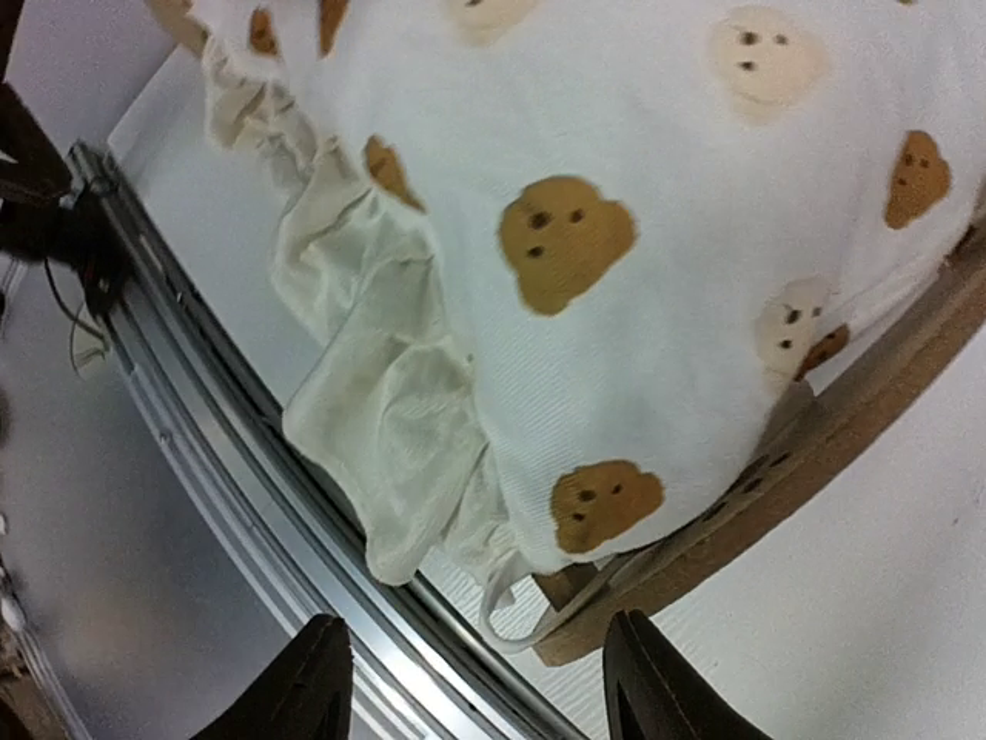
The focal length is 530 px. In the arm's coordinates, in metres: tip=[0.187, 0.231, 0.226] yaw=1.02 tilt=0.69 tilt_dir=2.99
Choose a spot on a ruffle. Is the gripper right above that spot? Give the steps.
Ruffle: at (368, 370)
Spot straight below the gripper: (553, 560)
Error right in the picture ≈ -0.077 m
Error up in the picture ≈ 0.072 m
Picture right, in the arm's axes = (cos(yaw), sin(yaw)) = (cos(1.02), sin(1.02)) = (0.523, 0.852)
Picture up, in the arm's axes = (-sin(yaw), cos(yaw)) = (-0.852, 0.523)
Move = error right × picture right + error up × picture up = -0.077 × (0.523, 0.852) + 0.072 × (-0.852, 0.523) = (-0.102, -0.028) m
Target = tip + move = (0.187, 0.231) + (-0.102, -0.028) = (0.085, 0.203) m
Distance to move = √((-0.102)² + (-0.028)²) = 0.106 m
Lined up (within 0.02 m)? 0.106 ≥ 0.02, so no
